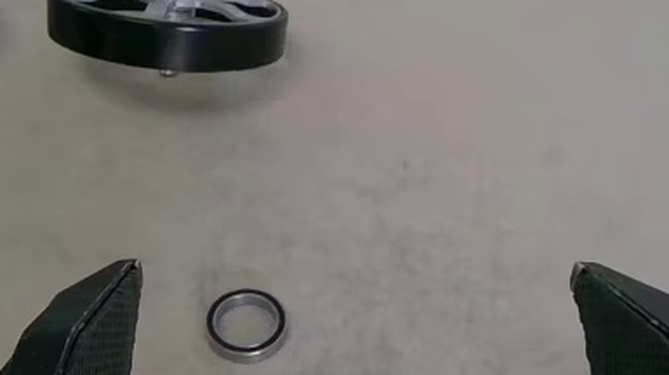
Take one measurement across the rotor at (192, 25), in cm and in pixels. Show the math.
Real span ~ 7.5 cm
Edge pixels: (47, 25), (285, 25)
Span in pixels = 285 - 47 = 238 px
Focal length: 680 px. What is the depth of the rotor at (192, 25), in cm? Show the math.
Distance = focal length * real span / span in pixels = 680 * 7.5 / 238 = 21.4 cm
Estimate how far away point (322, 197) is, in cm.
18.9
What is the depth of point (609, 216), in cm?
18.2
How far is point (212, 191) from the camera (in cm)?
19.0
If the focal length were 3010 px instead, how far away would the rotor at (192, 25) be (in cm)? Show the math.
Distance = focal length * real span / span in pixels = 3010 * 7.5 / 238 = 94.9 cm
